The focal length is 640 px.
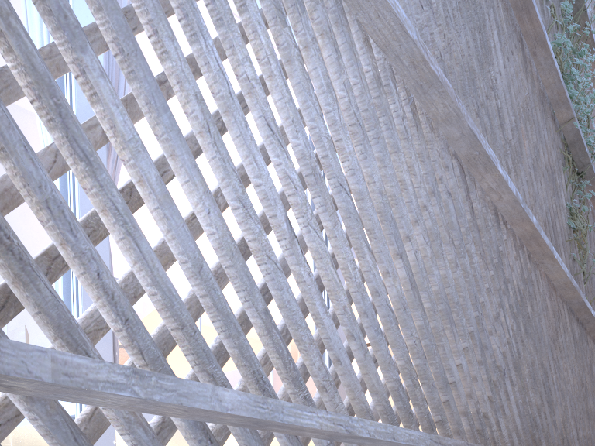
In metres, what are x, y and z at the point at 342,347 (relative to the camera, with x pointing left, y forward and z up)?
(-0.08, 1.15, -0.20)

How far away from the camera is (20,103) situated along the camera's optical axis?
5.31m

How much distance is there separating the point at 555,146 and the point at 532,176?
1.87 feet

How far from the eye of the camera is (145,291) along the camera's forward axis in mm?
808

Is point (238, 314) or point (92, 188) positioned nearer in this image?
point (92, 188)

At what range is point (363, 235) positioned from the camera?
1.32 m

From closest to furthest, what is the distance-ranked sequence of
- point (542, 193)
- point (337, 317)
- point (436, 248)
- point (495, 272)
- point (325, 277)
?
point (325, 277) < point (337, 317) < point (436, 248) < point (495, 272) < point (542, 193)

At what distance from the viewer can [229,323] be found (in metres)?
0.89

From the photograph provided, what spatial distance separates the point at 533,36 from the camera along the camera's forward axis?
2.81 m

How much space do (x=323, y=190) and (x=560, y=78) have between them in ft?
6.95

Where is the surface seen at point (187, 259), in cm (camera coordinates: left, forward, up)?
(14, 87, -4)

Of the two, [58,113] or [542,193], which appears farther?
[542,193]

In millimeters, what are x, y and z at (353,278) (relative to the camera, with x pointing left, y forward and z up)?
(-105, 1258, -95)

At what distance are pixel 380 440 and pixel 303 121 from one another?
1.99ft

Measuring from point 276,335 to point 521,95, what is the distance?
2069mm

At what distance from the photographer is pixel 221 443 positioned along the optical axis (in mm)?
894

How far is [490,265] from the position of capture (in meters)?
2.09

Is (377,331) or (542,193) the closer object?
(377,331)

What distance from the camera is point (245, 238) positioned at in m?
1.02

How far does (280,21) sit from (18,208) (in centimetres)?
426

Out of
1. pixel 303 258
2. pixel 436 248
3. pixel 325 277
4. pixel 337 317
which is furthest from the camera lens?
pixel 436 248

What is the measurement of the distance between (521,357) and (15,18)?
194 cm

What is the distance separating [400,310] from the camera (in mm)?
1433
